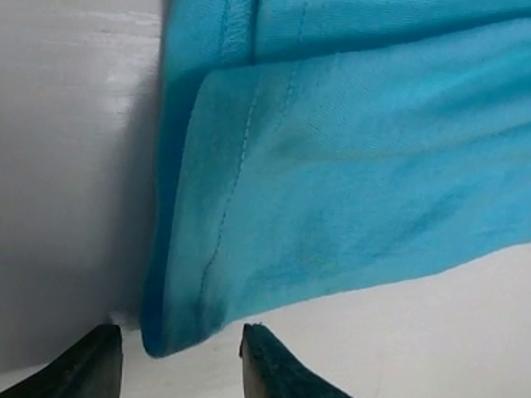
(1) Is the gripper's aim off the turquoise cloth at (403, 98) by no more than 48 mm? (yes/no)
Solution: No
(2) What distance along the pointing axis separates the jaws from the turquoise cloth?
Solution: 39 mm
